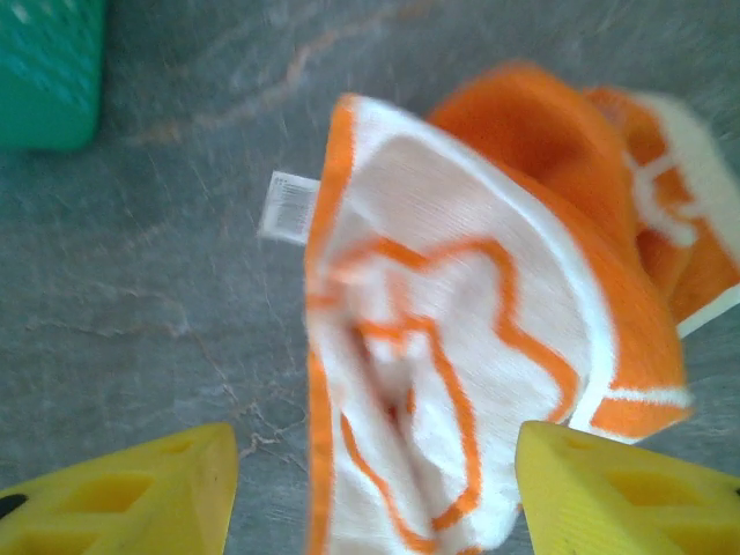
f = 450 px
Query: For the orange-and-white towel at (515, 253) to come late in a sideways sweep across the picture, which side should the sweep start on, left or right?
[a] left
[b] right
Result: [a]
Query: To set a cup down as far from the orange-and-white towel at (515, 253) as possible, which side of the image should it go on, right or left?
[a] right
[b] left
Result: [b]
